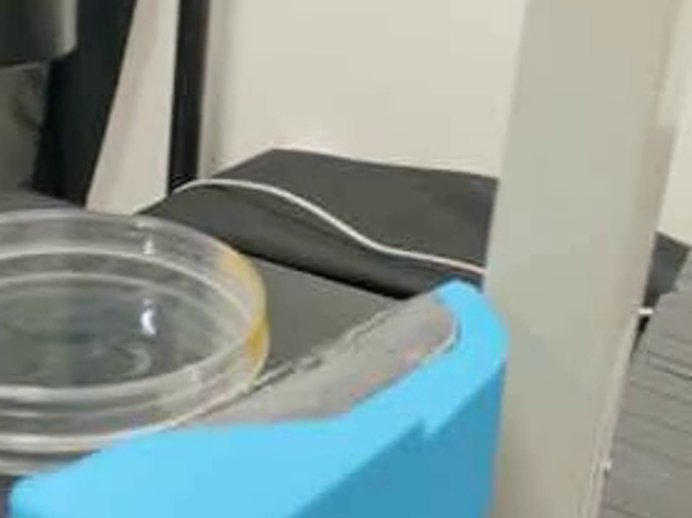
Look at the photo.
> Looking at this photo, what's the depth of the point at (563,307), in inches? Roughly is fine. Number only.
7
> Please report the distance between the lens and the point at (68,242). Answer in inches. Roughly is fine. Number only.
11
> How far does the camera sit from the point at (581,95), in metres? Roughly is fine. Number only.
0.17
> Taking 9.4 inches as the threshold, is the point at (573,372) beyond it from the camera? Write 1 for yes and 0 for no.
0
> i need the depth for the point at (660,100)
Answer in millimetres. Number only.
164
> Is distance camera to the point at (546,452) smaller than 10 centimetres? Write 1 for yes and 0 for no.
0
